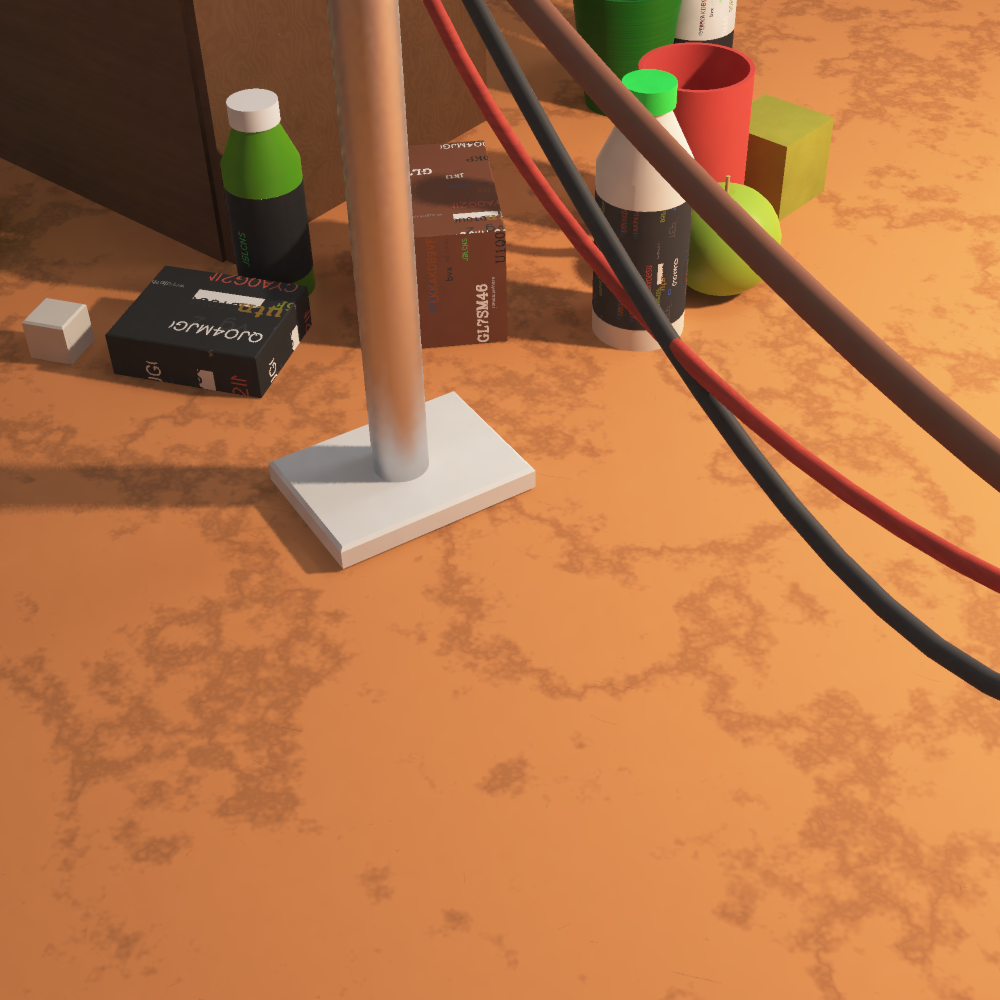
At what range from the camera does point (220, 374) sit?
2.745ft

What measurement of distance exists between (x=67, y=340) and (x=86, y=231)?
0.159 m

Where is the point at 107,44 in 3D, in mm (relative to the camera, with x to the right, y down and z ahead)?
(-245, -284, 908)

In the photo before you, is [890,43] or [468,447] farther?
[890,43]

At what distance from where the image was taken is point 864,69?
3.789ft

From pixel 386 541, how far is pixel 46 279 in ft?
1.164

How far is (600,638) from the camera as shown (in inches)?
27.22

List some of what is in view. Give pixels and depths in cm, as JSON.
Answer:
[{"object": "box", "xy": [458, 245], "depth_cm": 83.1}]

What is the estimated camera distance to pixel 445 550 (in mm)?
740

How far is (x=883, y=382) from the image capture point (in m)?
0.402

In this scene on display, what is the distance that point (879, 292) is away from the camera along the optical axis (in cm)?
91.2

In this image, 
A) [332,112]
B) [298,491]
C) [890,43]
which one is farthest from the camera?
[890,43]

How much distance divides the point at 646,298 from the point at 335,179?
21.35 inches

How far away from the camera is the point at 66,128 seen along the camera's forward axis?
991 mm

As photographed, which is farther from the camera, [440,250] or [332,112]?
[332,112]

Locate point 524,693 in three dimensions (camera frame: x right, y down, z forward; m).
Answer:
(0.011, 0.088, 0.666)

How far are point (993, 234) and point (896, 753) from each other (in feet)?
1.508

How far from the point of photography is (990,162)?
1.036 meters
